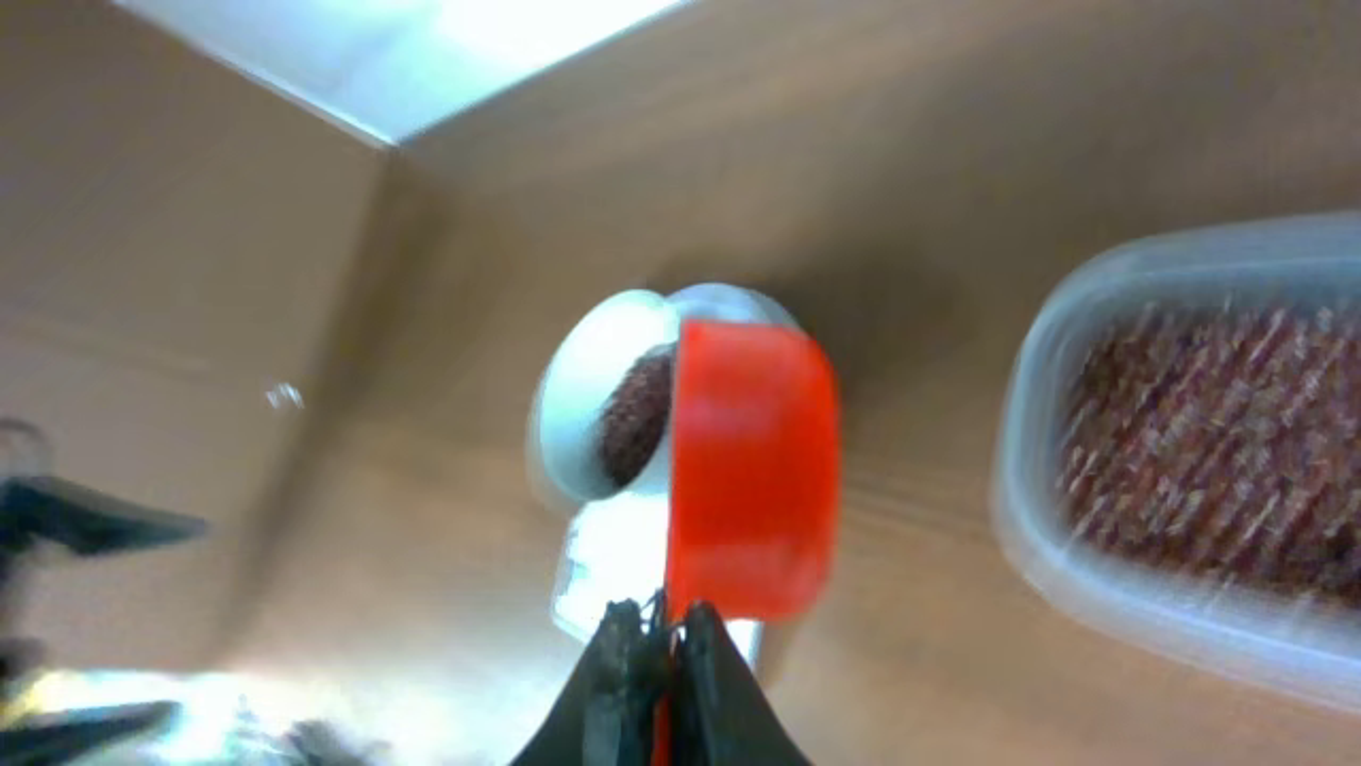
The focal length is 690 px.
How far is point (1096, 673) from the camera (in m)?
0.261
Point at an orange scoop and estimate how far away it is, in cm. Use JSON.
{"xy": [753, 405], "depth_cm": 11.5}
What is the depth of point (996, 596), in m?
0.293
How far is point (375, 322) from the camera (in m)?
0.913
